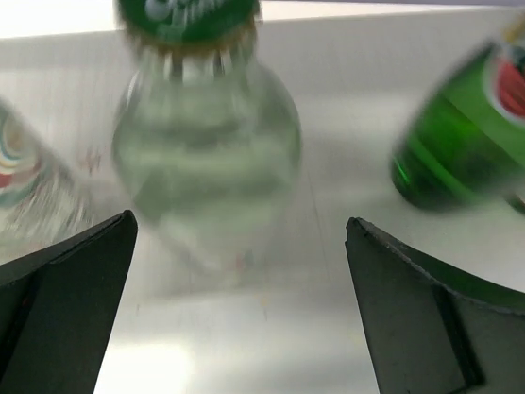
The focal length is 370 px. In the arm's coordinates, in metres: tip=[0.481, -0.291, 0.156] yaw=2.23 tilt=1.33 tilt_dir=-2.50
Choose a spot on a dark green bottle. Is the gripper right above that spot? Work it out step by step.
Dark green bottle: pixel (483, 137)
Going straight down, the gripper lands at: (234, 263)
Error right in the image ≈ 0.103 m
Error up in the image ≈ 0.039 m
Image right, in the arm's axes = (cos(yaw), sin(yaw)) = (cos(2.23), sin(2.23)) = (-0.612, 0.790)
Image up, in the arm's axes = (-sin(yaw), cos(yaw)) = (-0.790, -0.612)
Move = error right · image right + error up · image up = 0.103 · (-0.612, 0.790) + 0.039 · (-0.790, -0.612) = (-0.094, 0.058) m
Target = tip + move = (0.481, -0.291) + (-0.094, 0.058) = (0.387, -0.233) m
Length of the move = √((-0.094)² + 0.058²) = 0.110 m
Lined up (within 0.02 m)? 0.110 ≥ 0.02, so no
